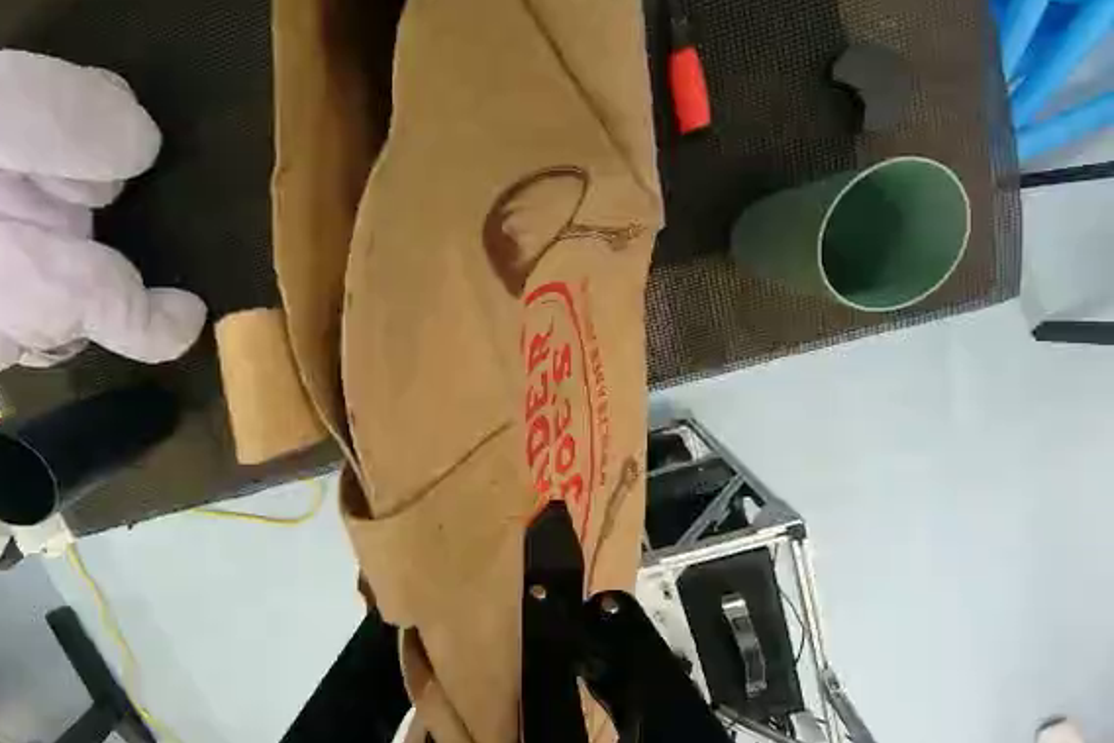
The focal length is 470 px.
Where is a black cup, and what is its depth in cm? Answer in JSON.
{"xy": [22, 469], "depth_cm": 41.3}
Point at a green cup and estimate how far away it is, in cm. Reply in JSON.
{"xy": [871, 238], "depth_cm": 34.7}
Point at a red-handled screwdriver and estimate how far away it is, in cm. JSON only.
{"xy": [689, 91], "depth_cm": 38.7}
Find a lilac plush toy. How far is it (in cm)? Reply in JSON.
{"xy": [0, 142], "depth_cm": 30.5}
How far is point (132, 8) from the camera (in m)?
0.42
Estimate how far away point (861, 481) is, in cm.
116.2
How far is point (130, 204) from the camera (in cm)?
47.0
